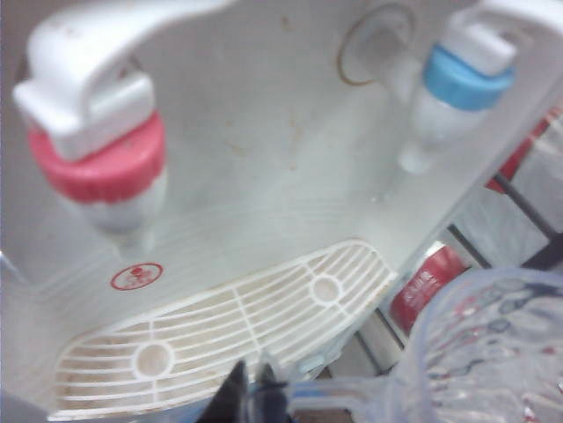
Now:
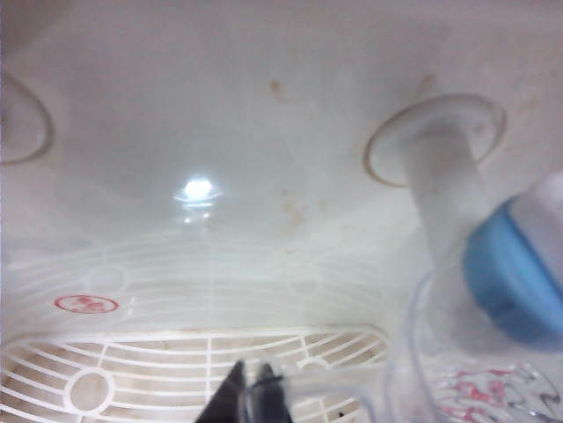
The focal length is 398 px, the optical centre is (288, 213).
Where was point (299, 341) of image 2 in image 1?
[304, 268]
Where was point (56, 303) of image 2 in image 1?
[112, 283]
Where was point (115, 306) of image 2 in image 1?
[160, 272]
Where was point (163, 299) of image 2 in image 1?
[198, 252]
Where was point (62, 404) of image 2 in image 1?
[134, 378]
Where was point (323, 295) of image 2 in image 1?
[317, 213]
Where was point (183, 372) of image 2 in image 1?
[223, 319]
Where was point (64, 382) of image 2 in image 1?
[129, 360]
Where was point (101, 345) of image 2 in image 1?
[147, 323]
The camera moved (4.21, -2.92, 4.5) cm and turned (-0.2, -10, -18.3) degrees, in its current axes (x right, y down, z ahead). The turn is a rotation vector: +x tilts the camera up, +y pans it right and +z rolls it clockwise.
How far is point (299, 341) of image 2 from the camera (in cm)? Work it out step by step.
In image 1: (304, 268)
Lens distortion: small
Without the rotation = (304, 268) rotated by (0.2, 10, 18.3) degrees = (355, 281)
Disparity in y = 281 − 341 = -60 px
Pixels from centre = 281 − 213 = 68 px
Depth = (focal length × move down − pixels from centre × move ahead) / disparity = (398 × (-2.92) − 68 × 4.5) / (-60) = (-1162.16 − 306) / (-60) = -1468.16 / (-60) = 24.5 cm
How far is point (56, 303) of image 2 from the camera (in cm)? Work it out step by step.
In image 1: (112, 283)
Lens distortion: small
Without the rotation = (112, 283) rotated by (0.2, 10, 18.3) degrees = (177, 233)
Disparity in x = 177 − 56 = 121 px
Pixels from centre = 177 − 288 = -111 px
Depth = (focal length × move right − pixels from centre × move ahead) / disparity = (398 × 4.21 − (-111) × 4.5) / 121 = (1675.58 − (-499.5)) / 121 = 2175.08 / 121 = 18.0 cm
